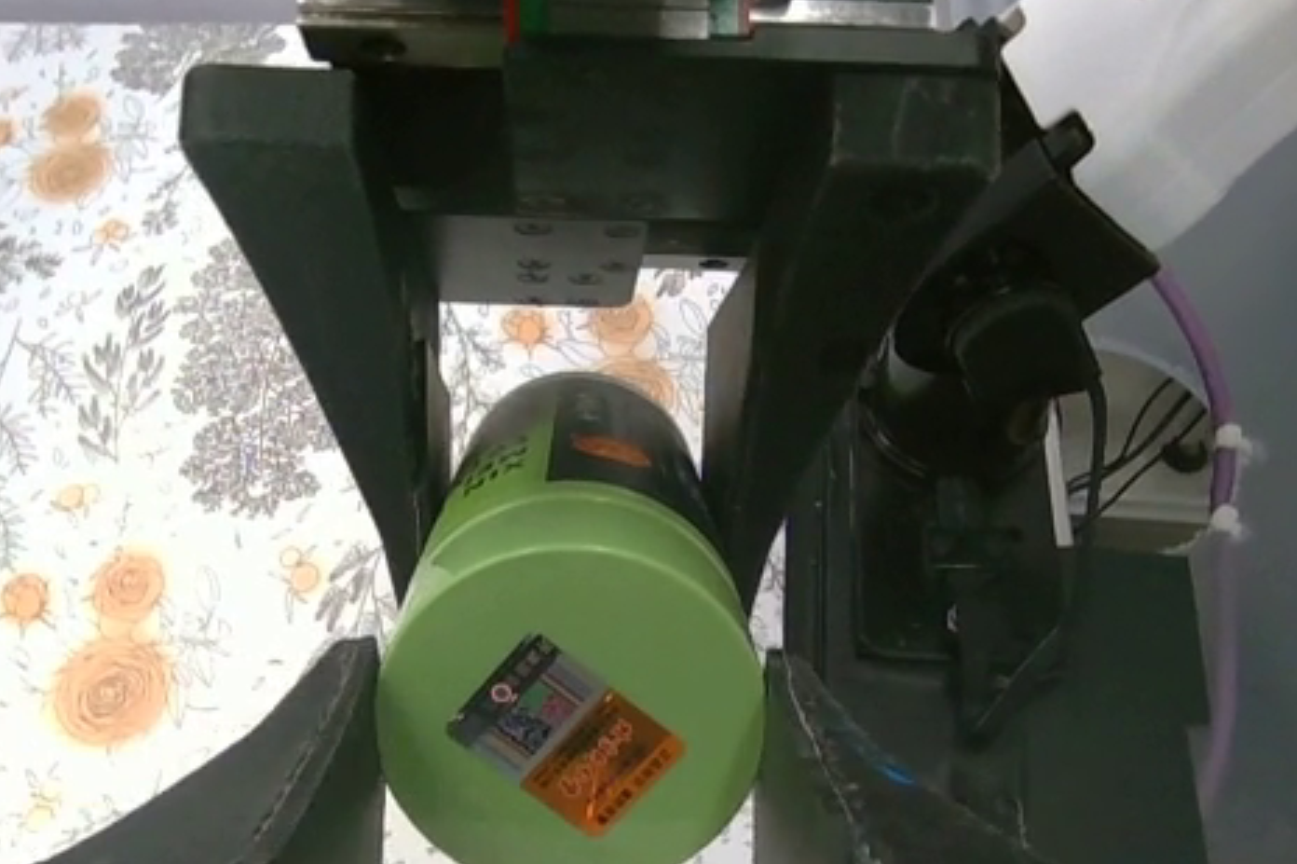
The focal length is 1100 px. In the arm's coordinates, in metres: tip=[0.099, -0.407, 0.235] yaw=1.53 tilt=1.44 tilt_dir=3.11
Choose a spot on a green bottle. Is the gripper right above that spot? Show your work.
Green bottle: at (568, 666)
Going straight down, the gripper lands at: (577, 676)
Error right in the picture ≈ -0.001 m
Error up in the picture ≈ -0.006 m
Picture right, in the arm's axes = (cos(yaw), sin(yaw)) = (cos(1.53), sin(1.53)) = (0.041, 0.999)
Picture up, in the arm's axes = (-sin(yaw), cos(yaw)) = (-0.999, 0.041)
Move = error right * picture right + error up * picture up = -0.001 * (0.041, 0.999) + (-0.006) * (-0.999, 0.041) = (0.006, -0.001) m
Target = tip + move = (0.099, -0.407) + (0.006, -0.001) = (0.105, -0.408) m
Length of the move = sqrt(0.006^2 + (-0.001)^2) = 0.006 m
Lined up (within 0.02 m)? 0.006 < 0.02, so yes
